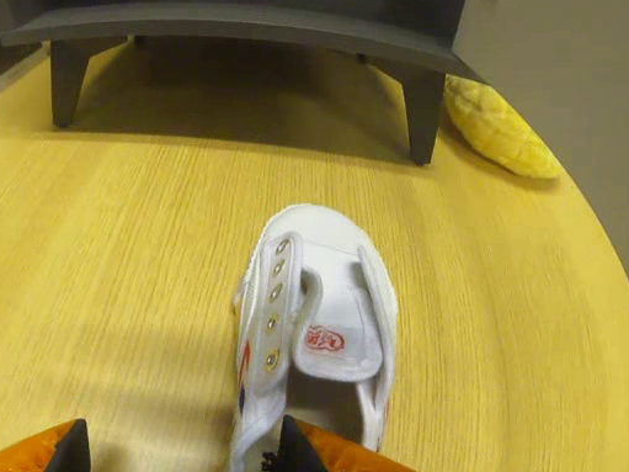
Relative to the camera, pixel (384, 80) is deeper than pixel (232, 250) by 25.1 cm.
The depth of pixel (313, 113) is 39.5 cm.
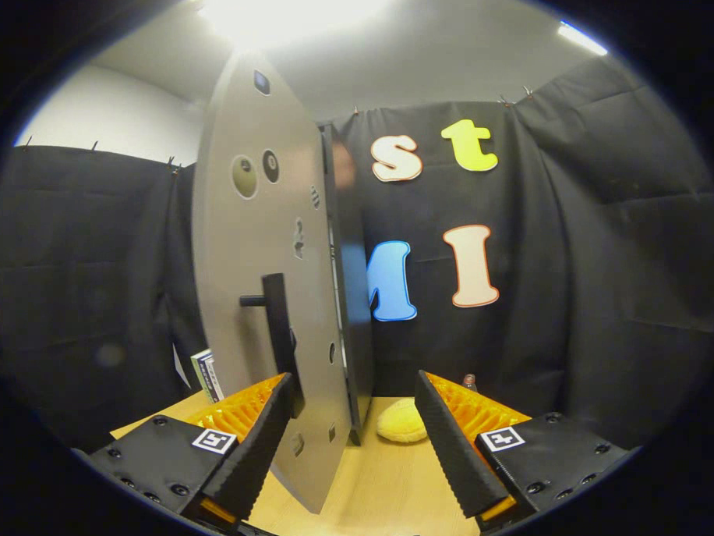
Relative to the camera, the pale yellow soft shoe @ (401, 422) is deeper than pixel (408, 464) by 12.4 cm.
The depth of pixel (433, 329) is 79.8 cm.
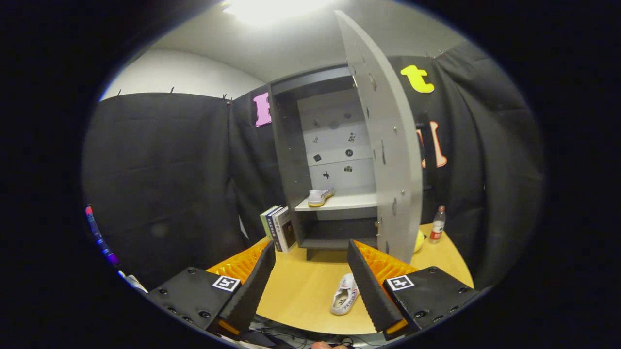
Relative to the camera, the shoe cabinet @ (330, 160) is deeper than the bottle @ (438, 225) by 30.1 cm.
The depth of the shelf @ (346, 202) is 59.3 cm.
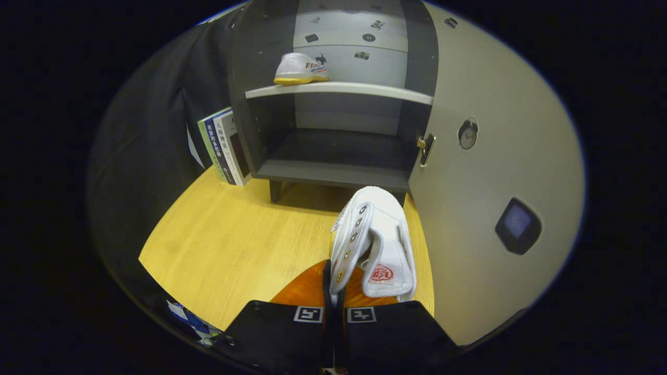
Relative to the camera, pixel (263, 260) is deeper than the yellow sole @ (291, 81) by 11.6 cm.
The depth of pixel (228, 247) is 32.9 cm.
